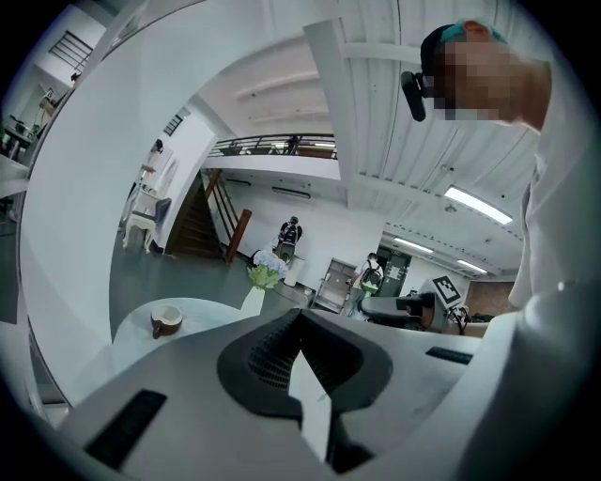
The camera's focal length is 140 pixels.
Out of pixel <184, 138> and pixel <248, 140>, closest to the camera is pixel <184, 138>.
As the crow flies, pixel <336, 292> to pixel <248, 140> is 5.26 meters.
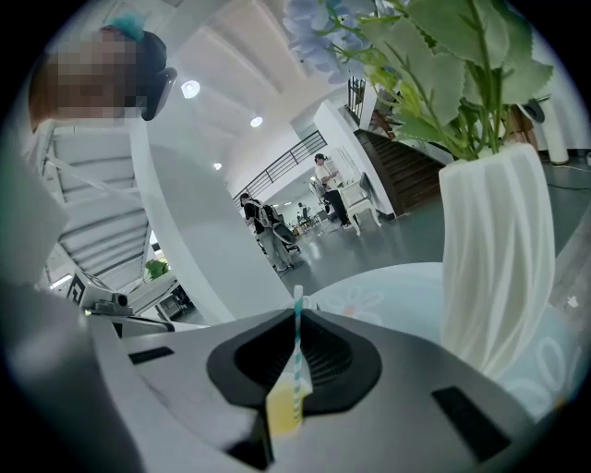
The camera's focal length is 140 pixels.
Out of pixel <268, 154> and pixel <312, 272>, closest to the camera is pixel <312, 272>.
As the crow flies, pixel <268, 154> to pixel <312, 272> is 5.53 meters.
